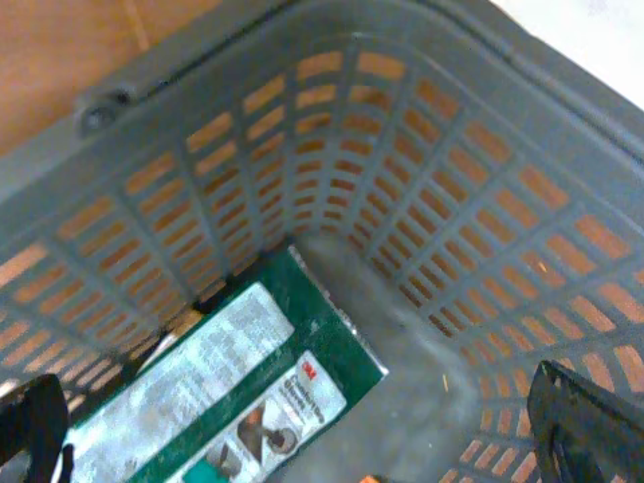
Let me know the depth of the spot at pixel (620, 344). 246 millimetres
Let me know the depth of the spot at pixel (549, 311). 275 millimetres
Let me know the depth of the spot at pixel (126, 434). 313 millimetres
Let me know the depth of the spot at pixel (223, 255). 328 millimetres
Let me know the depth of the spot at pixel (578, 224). 222 millimetres
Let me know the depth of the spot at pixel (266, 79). 214 millimetres
